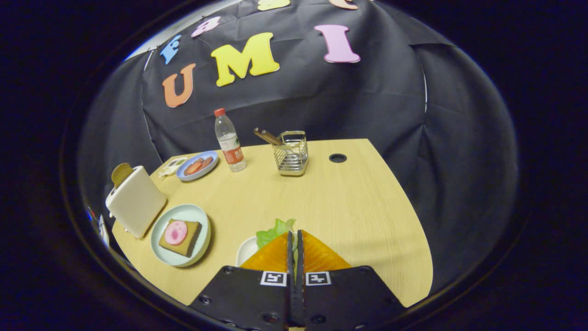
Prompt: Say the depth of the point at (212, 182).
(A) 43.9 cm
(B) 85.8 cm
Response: A

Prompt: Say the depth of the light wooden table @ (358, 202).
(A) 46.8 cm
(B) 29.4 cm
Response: B

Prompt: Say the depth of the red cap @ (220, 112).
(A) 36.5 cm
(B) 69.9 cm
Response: A

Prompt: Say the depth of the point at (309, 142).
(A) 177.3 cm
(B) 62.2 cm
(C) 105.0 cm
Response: B

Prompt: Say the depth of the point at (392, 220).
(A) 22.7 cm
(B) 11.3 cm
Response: A

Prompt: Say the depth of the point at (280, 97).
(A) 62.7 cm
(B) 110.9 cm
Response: A

